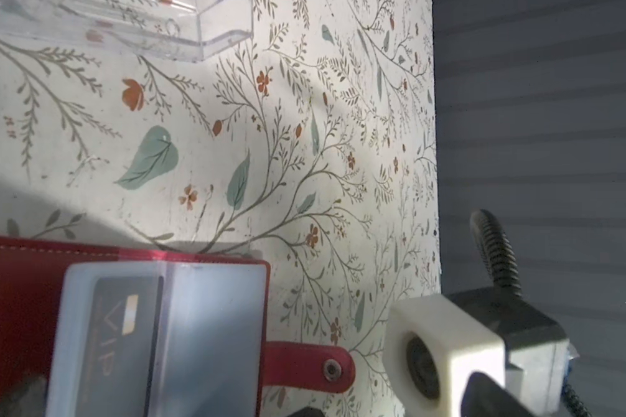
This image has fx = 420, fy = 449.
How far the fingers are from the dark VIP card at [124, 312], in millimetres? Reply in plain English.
Distance is 56mm.
